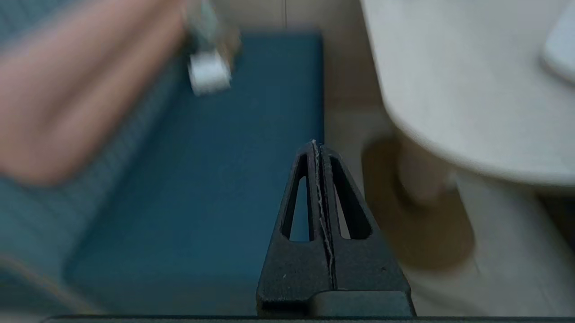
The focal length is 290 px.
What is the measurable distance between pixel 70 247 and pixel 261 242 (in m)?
0.407

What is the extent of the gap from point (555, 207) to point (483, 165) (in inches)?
42.16

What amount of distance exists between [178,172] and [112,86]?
24.3 centimetres

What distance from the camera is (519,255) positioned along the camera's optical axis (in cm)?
100.1

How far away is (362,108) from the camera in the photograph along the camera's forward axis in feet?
5.165

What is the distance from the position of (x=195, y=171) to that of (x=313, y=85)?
1.662ft

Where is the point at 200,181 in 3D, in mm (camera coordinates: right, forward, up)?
(-217, 729, -44)

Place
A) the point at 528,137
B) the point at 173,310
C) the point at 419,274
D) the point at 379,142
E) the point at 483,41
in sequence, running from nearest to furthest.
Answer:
the point at 528,137 → the point at 483,41 → the point at 173,310 → the point at 419,274 → the point at 379,142

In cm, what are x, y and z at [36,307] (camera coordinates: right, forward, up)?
(-63.8, 74.4, -36.4)

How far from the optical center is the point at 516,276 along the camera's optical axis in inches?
37.61

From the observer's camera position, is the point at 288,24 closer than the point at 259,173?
No

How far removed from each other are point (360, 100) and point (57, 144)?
1.383 metres

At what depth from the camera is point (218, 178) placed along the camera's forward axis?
2.410 feet

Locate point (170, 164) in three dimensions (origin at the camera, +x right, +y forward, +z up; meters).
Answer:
(-0.310, 0.777, -0.003)

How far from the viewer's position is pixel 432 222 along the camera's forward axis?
1089 millimetres

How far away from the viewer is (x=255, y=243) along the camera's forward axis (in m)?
0.610

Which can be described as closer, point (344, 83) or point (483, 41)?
point (483, 41)

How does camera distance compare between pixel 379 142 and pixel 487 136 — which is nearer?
pixel 487 136

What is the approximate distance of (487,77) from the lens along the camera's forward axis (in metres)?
0.485

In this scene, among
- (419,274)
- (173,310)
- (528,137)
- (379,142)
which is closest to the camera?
(528,137)

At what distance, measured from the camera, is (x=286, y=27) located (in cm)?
145.3

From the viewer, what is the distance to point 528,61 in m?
0.518

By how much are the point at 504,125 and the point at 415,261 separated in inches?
28.25
